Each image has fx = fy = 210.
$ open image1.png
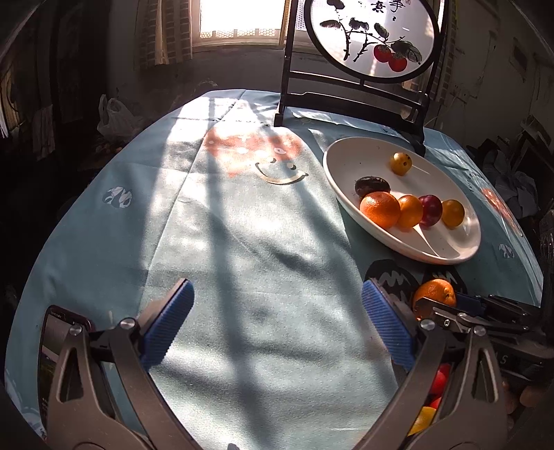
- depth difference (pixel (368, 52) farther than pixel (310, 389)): 207 millimeters
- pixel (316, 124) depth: 406 millimeters
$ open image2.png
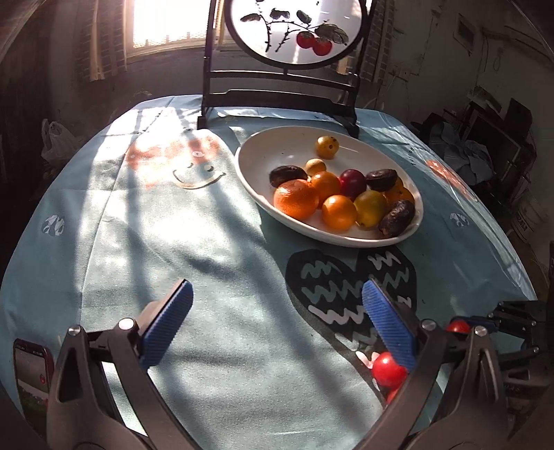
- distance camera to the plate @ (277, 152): 316 millimeters
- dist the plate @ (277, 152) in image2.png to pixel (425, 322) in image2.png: 297 millimeters
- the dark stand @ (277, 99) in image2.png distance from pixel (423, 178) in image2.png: 356 millimeters
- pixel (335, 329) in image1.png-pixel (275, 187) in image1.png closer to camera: pixel (335, 329) in image1.png
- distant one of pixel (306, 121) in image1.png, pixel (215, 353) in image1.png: pixel (306, 121) in image1.png
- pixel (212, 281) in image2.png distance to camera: 170 millimeters
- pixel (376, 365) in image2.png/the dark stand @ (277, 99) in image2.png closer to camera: pixel (376, 365) in image2.png
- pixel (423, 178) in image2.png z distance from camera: 340 millimeters
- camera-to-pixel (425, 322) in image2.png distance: 64 millimeters
